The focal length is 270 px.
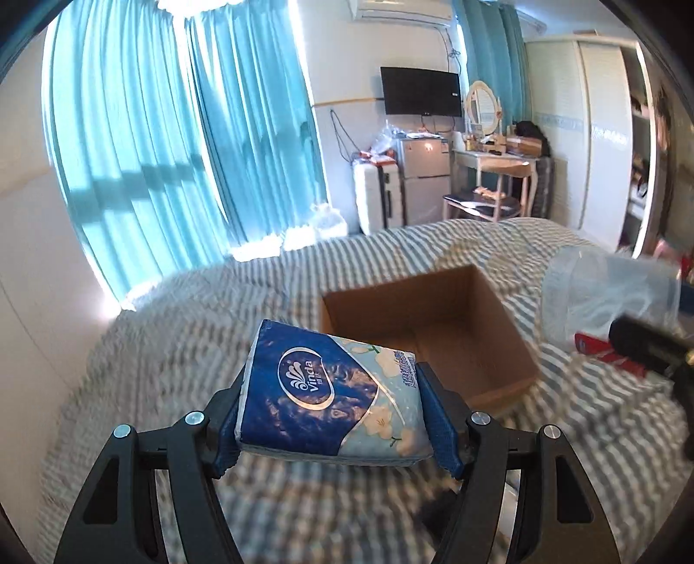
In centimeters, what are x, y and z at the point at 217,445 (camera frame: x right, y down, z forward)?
(-3.5, 4.4, 6.5)

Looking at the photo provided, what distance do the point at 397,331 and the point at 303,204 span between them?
82.61 inches

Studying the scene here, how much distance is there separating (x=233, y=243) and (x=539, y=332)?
2.341 meters

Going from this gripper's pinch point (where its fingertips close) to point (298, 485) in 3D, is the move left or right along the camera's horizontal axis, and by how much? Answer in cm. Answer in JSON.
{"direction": "left", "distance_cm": 3.8}

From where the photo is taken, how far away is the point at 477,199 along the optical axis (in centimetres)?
148.9

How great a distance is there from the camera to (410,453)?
0.268 ft

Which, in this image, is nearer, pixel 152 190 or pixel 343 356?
pixel 343 356

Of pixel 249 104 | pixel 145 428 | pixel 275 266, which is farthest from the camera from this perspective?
pixel 249 104

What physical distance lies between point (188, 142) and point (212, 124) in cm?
34.4

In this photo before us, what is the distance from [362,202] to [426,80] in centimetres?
125.6

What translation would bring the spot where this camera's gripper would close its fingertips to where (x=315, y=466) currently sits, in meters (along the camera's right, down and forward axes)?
(-0.023, 0.152, 0.122)

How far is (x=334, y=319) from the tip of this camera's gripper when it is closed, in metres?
0.237

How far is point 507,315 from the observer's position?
25.8 centimetres

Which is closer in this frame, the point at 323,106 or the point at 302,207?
the point at 323,106

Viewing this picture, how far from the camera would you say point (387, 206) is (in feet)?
6.067

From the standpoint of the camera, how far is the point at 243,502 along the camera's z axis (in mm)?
180

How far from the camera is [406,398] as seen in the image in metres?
0.095

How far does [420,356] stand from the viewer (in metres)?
0.361

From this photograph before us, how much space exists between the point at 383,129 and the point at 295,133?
71.8 cm

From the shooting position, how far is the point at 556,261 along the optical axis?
0.454m

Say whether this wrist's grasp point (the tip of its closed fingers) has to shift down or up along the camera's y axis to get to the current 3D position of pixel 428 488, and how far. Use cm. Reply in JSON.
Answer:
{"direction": "down", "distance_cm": 17.1}

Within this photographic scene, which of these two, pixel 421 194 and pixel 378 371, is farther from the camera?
pixel 421 194

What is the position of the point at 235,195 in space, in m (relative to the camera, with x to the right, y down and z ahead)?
(-0.868, -0.886, 2.070)

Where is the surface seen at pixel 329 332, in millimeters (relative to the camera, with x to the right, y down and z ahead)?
(-8, 45, 344)

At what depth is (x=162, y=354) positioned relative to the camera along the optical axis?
36.2cm

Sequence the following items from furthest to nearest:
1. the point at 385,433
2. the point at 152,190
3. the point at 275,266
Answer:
1. the point at 152,190
2. the point at 275,266
3. the point at 385,433

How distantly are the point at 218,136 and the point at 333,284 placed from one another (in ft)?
6.620
